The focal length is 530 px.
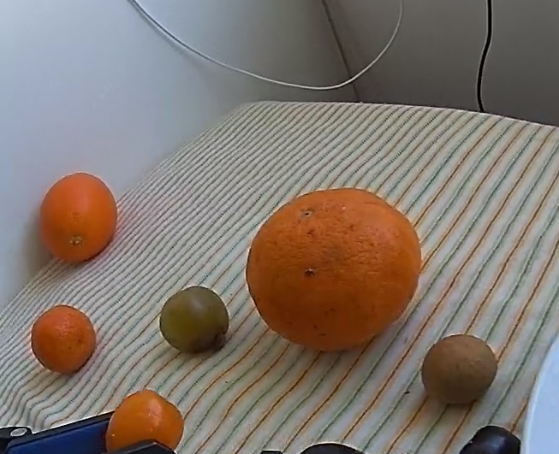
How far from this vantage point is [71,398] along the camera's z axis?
0.265 meters

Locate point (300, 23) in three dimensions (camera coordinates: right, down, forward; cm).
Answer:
(1.9, -23.1, 56.2)

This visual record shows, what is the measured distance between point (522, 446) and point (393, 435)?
2.43 inches

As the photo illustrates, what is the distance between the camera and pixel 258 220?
0.331 metres

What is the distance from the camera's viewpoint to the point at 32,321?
35.1 cm

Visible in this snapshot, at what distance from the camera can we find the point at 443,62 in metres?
0.490

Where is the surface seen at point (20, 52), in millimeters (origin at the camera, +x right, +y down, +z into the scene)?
(-208, -149, 373)

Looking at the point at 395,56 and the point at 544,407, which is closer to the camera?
the point at 544,407

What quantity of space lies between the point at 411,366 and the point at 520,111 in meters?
0.354

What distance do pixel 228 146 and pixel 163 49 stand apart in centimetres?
12.0

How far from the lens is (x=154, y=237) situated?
0.370 meters

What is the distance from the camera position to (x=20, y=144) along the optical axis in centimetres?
39.0

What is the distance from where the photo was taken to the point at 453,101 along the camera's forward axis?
1.668 ft

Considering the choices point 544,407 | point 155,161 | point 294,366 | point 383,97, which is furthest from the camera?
point 383,97

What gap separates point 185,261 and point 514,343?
0.205 metres

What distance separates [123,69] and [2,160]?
130 mm

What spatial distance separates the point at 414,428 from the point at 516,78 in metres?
0.379

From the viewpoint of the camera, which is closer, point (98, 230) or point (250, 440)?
point (250, 440)

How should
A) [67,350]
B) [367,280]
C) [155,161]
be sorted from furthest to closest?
[155,161] > [67,350] > [367,280]

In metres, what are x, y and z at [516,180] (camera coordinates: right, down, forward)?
(0.127, -0.029, 0.266)

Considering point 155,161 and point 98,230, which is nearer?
point 98,230

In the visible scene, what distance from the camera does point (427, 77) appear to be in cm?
51.7

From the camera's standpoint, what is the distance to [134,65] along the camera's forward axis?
0.447 metres
